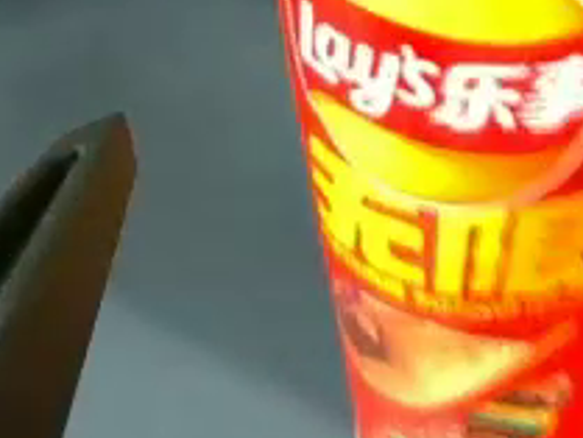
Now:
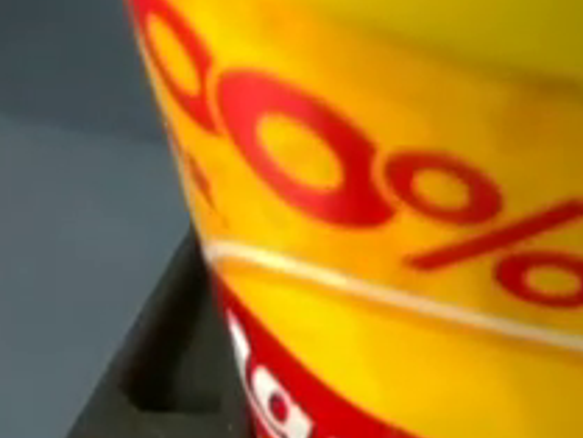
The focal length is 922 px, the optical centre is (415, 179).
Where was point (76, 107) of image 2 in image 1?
hidden
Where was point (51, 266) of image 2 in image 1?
out of view
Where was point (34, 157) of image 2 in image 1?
out of view
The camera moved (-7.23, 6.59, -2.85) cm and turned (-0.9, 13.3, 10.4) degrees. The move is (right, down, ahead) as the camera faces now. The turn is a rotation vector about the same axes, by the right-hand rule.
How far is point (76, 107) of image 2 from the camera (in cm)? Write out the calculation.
Match in image 1: hidden, so can't triangulate
Depth ~ 30.8 cm
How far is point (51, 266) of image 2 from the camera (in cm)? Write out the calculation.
Match in image 1: out of view, so can't triangulate
Depth ~ 26.4 cm
